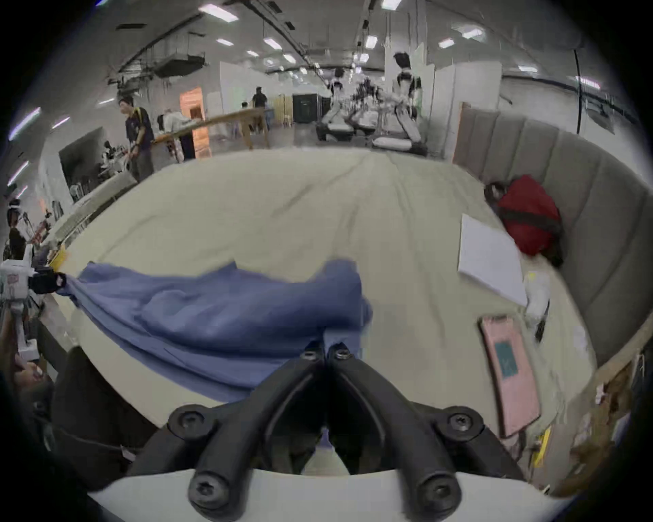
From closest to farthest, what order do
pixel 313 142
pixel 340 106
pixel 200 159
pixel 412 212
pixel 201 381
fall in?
pixel 201 381 → pixel 412 212 → pixel 200 159 → pixel 340 106 → pixel 313 142

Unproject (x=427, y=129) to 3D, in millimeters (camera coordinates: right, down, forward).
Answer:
(1946, -2551, 2829)

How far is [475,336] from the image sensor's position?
0.584 feet

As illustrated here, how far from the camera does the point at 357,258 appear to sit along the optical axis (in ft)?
0.917

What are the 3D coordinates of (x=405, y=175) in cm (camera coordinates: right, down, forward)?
(26.0, -28.4, 56.6)

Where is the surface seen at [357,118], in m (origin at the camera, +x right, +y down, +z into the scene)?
(0.753, -3.441, 3.778)

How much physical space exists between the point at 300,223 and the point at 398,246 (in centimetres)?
17.8

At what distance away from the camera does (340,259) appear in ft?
0.910

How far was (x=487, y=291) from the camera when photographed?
0.225 meters

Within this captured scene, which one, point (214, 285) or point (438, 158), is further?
point (438, 158)

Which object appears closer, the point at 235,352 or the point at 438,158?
the point at 235,352

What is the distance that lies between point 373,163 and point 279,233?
0.539 meters

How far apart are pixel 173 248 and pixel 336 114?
388.2 cm

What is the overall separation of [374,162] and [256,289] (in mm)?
668

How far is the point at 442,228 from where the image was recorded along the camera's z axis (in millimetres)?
339

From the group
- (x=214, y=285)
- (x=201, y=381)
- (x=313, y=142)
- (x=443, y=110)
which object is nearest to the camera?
(x=201, y=381)

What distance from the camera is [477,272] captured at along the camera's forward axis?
0.822 ft

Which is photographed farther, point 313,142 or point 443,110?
point 313,142

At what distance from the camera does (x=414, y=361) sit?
0.168 m

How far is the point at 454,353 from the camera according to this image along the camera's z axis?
167 millimetres

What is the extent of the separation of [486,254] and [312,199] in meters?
0.381

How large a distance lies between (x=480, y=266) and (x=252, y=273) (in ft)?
1.188

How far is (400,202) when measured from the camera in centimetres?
41.8
